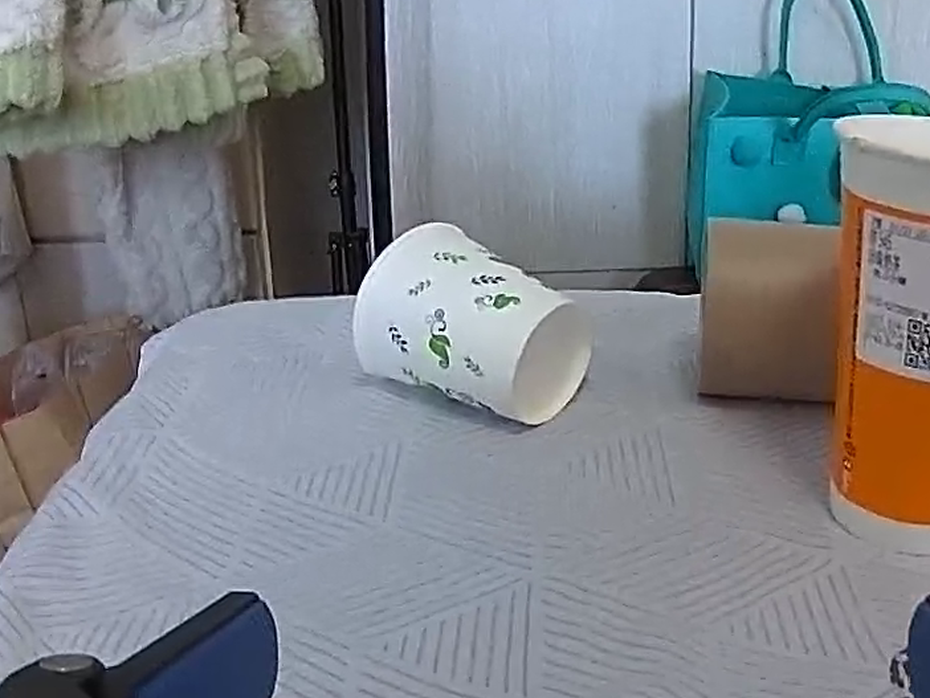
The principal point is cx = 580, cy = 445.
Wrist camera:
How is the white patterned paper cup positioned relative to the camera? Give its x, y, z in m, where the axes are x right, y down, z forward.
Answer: (-0.049, -0.020, 0.391)
